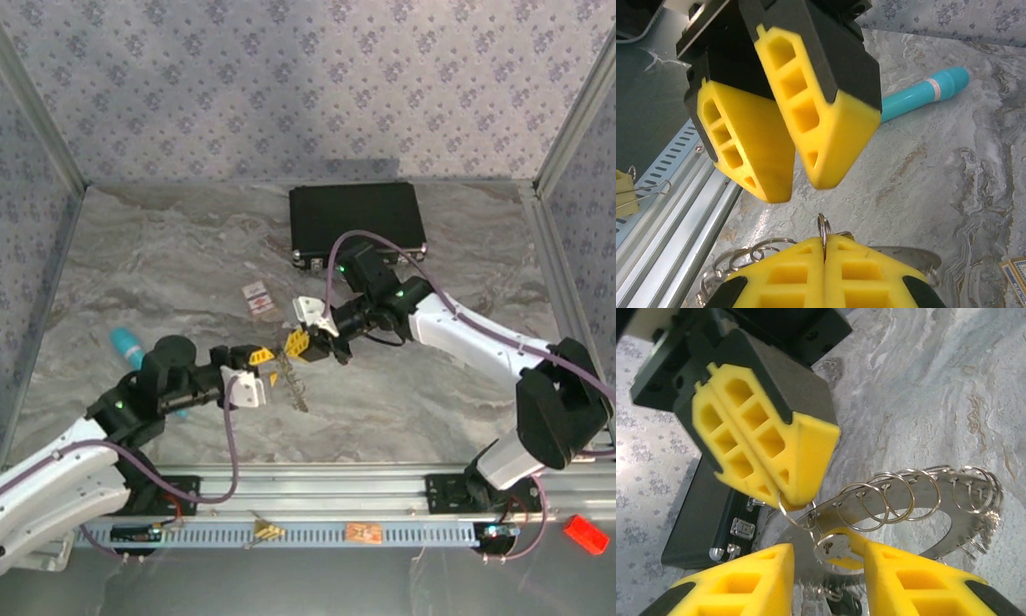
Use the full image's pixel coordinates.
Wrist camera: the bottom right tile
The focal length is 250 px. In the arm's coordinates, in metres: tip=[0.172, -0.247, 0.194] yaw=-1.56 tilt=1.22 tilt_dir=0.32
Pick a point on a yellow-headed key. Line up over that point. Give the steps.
Yellow-headed key: pixel (841, 540)
Where the gripper would land: (969, 610)
Offset right in the image ≈ -0.005 m
Offset up in the image ≈ 0.012 m
Image right, in the arm's axes = (cos(yaw), sin(yaw)) = (cos(-1.56), sin(-1.56)) = (0.011, -1.000)
Image up, in the arm's axes = (-sin(yaw), cos(yaw)) = (1.000, 0.011)
Move = offset right × image right + offset up × image up = -0.005 × (0.011, -1.000) + 0.012 × (1.000, 0.011) = (0.012, 0.005) m
Goal = tip + move = (0.172, -0.247) + (0.012, 0.005) = (0.184, -0.242) m
Distance to move = √(0.012² + 0.005²) = 0.013 m
Lined up already (within 0.02 m)? 0.013 < 0.02, so yes
